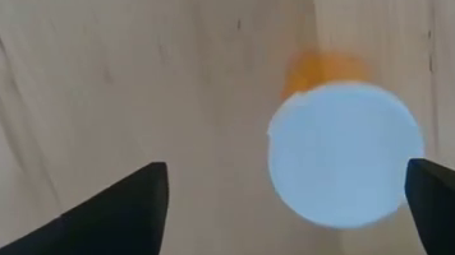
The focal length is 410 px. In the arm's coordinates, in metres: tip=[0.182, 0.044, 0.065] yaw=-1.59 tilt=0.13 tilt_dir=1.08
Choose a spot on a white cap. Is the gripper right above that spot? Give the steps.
White cap: at (344, 152)
Going straight down, the gripper lands at: (293, 163)
Error right in the image: about 0.014 m
Error up in the image: about 0.004 m
Image right, in the arm's axes = (cos(yaw), sin(yaw)) = (cos(-1.59), sin(-1.59)) = (-0.019, -1.000)
Image up, in the arm's axes = (-sin(yaw), cos(yaw)) = (1.000, -0.019)
Move = error right * image right + error up * image up = 0.014 * (-0.019, -1.000) + 0.004 * (1.000, -0.019) = (0.004, -0.014) m
New position = tip + move = (0.182, 0.044) + (0.004, -0.014) = (0.186, 0.030) m
Length of the move = sqrt(0.004^2 + (-0.014)^2) = 0.015 m
Lined up (within 0.02 m)? 0.015 < 0.02, so yes
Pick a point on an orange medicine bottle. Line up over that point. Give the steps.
Orange medicine bottle: at (325, 73)
Going straight down, the gripper lands at: (293, 163)
Error right in the image: about 0.011 m
Error up in the image: about 0.011 m
Image right, in the arm's axes = (cos(yaw), sin(yaw)) = (cos(-1.59), sin(-1.59)) = (-0.019, -1.000)
Image up, in the arm's axes = (-sin(yaw), cos(yaw)) = (1.000, -0.019)
Move = error right * image right + error up * image up = 0.011 * (-0.019, -1.000) + 0.011 * (1.000, -0.019) = (0.011, -0.011) m
New position = tip + move = (0.182, 0.044) + (0.011, -0.011) = (0.193, 0.033) m
Length of the move = sqrt(0.011^2 + (-0.011)^2) = 0.016 m
Lined up before the move (within 0.02 m)? 0.016 < 0.02, so yes
